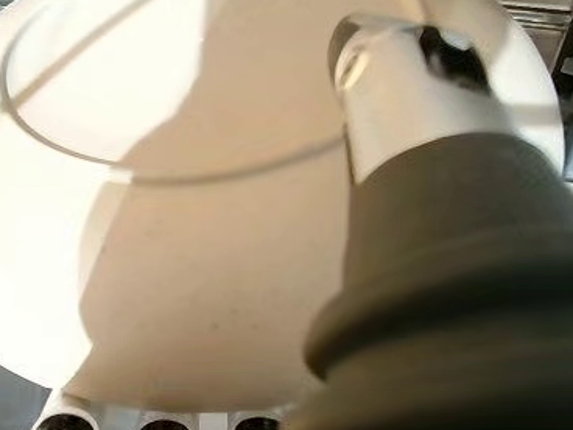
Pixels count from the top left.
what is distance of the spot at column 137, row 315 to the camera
I'd estimate 8.4 cm.
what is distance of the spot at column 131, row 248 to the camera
I'd estimate 8.5 cm.
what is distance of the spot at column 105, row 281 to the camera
I'd estimate 8.5 cm.
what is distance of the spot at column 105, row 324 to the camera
I'd estimate 8.5 cm.
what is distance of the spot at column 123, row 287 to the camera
I'd estimate 8.4 cm.
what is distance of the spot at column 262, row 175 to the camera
I'd estimate 9.0 cm.
